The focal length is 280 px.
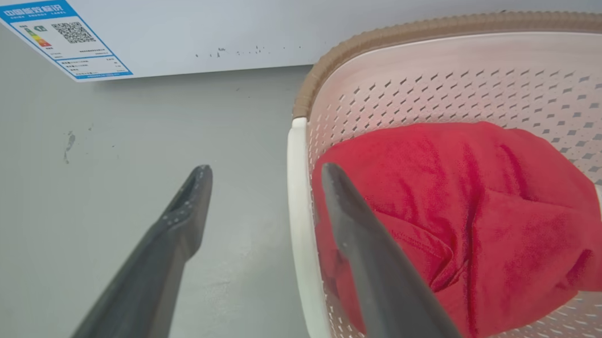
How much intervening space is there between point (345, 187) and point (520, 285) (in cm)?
23.0

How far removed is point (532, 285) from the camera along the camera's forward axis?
0.230 meters

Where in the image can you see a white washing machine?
[253, 9]

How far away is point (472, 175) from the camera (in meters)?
0.265

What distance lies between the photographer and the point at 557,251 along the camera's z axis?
0.756ft

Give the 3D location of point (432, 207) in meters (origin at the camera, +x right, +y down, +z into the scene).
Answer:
(0.113, 0.034, 0.254)

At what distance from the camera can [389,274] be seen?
6.4 centimetres

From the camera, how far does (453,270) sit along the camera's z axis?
0.793ft

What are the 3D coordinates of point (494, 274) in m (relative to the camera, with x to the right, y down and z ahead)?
(0.154, 0.084, 0.237)

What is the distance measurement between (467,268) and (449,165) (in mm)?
89

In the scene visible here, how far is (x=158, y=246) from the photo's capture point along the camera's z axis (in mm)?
72

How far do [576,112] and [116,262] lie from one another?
1.473 feet

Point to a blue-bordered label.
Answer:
[59, 38]

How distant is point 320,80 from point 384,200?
130 mm

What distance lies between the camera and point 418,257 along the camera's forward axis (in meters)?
0.242

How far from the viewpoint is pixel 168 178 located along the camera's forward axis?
0.930 feet
